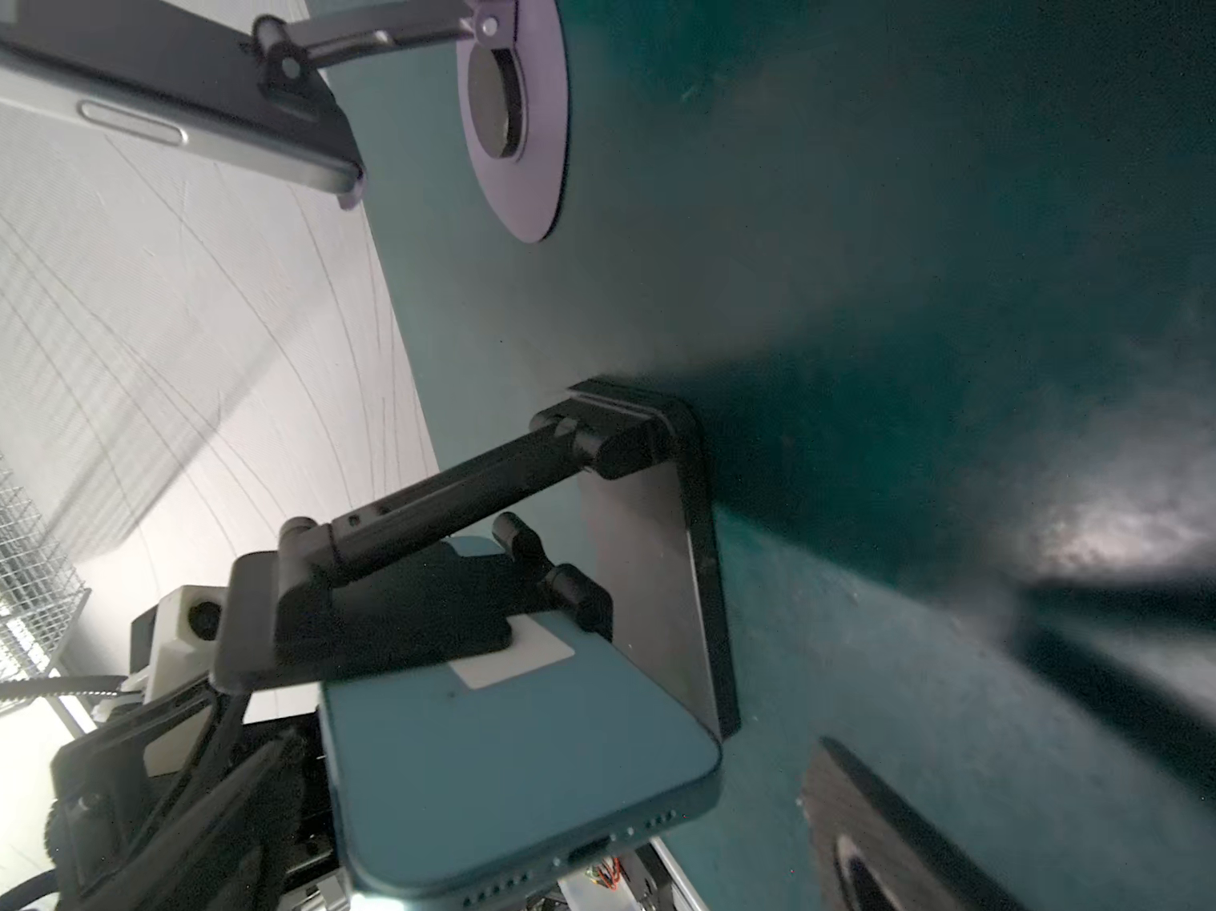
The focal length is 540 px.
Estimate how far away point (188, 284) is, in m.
0.472
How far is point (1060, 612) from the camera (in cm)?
8.2
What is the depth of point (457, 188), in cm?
25.7
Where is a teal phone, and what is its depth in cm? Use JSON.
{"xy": [517, 762], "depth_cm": 9.9}
